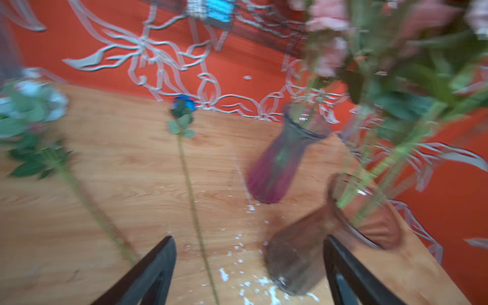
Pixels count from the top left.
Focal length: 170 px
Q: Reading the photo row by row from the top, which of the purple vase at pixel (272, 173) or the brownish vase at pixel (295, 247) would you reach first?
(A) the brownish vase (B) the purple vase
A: B
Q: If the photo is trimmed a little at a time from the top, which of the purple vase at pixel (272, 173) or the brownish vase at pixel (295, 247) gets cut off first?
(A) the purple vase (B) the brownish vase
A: A
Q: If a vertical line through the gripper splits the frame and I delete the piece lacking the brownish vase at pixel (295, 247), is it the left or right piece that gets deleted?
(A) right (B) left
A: B
